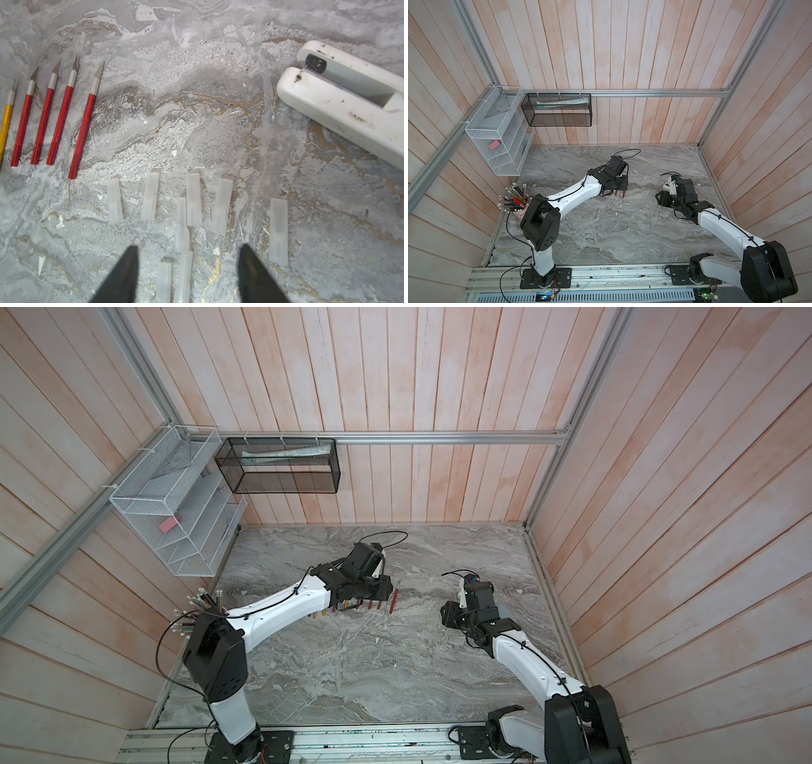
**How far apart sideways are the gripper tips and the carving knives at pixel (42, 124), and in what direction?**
left 201 mm

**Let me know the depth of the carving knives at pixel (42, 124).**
roughly 282 mm

